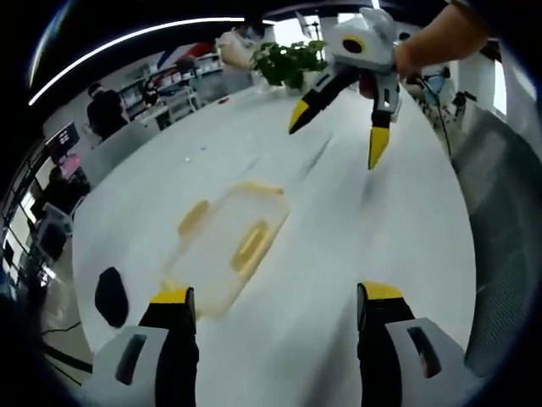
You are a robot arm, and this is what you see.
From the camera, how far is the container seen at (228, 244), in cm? 21.3cm
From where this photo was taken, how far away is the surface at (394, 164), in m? 0.268m
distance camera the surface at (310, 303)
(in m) 0.149m
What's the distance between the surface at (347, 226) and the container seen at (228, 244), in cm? 14.6cm
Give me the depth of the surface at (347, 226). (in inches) 7.9in
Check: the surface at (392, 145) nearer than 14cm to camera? No
